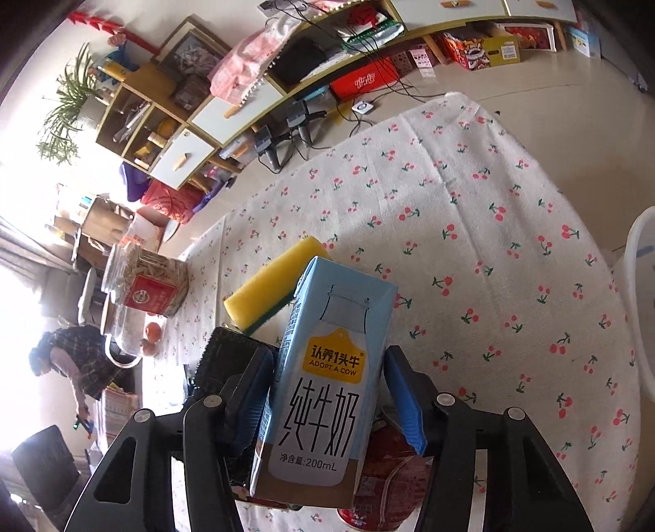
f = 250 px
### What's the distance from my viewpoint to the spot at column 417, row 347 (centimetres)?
16.9 cm

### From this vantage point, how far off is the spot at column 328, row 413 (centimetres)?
9.6 cm

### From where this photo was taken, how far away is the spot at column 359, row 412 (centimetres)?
9.9 cm

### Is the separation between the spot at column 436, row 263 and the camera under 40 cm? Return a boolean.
true

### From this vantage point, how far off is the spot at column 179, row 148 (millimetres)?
868 mm

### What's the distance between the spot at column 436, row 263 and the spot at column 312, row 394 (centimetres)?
13.4 cm

